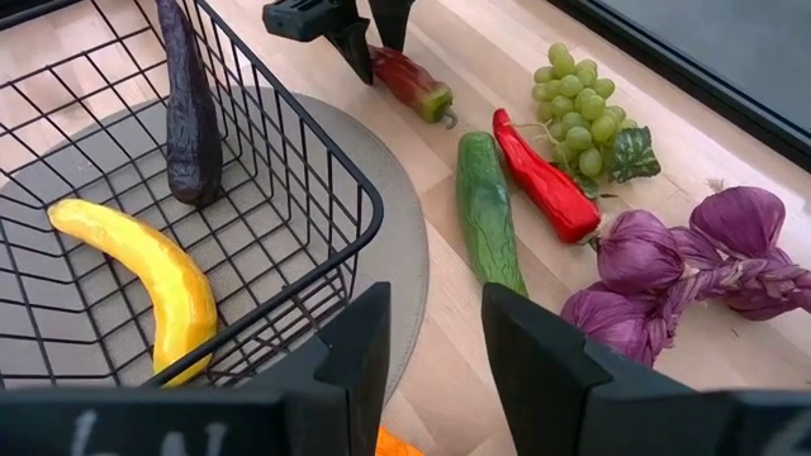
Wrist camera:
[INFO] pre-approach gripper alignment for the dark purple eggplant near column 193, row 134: Left by 17cm and up by 1cm
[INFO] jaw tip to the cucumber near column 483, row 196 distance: 20cm
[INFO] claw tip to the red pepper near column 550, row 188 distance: 23cm
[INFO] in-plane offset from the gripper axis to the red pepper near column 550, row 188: Right by 10cm and down by 3cm
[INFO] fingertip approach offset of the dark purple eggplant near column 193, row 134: 21cm
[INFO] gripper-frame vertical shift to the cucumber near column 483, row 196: Down by 3cm
